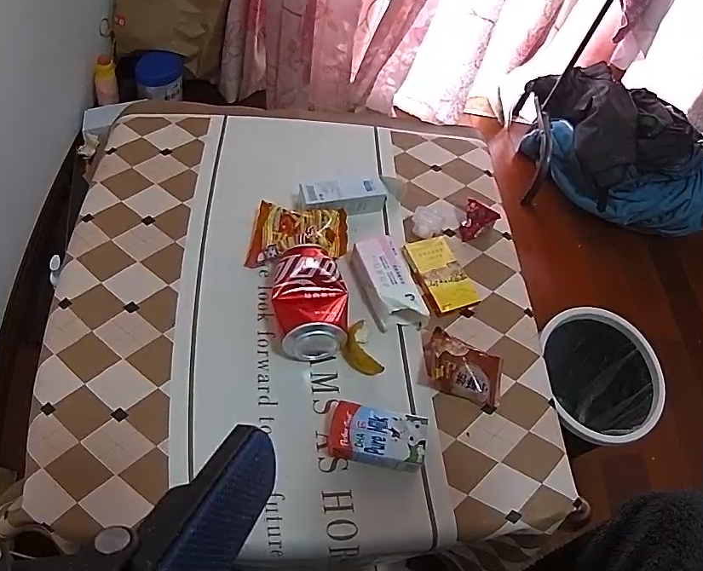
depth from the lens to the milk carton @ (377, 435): 47cm
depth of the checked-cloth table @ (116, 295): 55cm
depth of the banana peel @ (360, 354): 52cm
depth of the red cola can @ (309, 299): 53cm
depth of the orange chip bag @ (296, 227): 61cm
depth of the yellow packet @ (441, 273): 61cm
